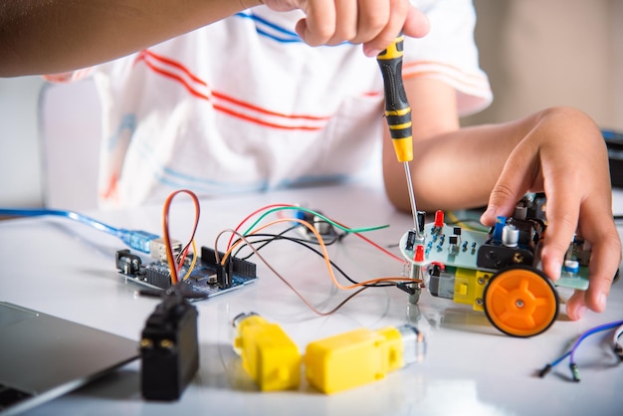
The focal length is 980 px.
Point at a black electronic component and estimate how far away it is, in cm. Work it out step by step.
Pixel: (197, 277)
Edge pixels: (116, 268), (256, 277)
Size in pixels = √((256 − 116)² + (277 − 268)²) = 140 px
True size ≈ 8.4 cm
Distance = focal length × true size / size in pixels = 980 × 8.4 / 140 = 58.8 cm
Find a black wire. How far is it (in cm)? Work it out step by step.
Pixel: (315, 251)
Edge pixels: (250, 235), (395, 285)
Size in pixels = √((395 − 250)² + (285 − 235)²) = 153 px
True size ≈ 10.5 cm
Distance = focal length × true size / size in pixels = 980 × 10.5 / 153 = 67.3 cm
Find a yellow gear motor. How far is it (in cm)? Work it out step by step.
Pixel: (360, 356)
Edge pixels: (306, 371), (423, 340)
Size in pixels = √((423 − 306)² + (371 − 340)²) = 121 px
True size ≈ 6.0 cm
Distance = focal length × true size / size in pixels = 980 × 6.0 / 121 = 48.6 cm
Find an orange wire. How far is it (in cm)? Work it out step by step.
Pixel: (323, 256)
Edge pixels: (216, 240), (419, 280)
Size in pixels = √((419 − 216)² + (280 − 240)²) = 207 px
True size ≈ 12.4 cm
Distance = focal length × true size / size in pixels = 980 × 12.4 / 207 = 58.7 cm
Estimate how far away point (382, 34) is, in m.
0.570
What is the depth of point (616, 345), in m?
0.528
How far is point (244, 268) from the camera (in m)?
0.596
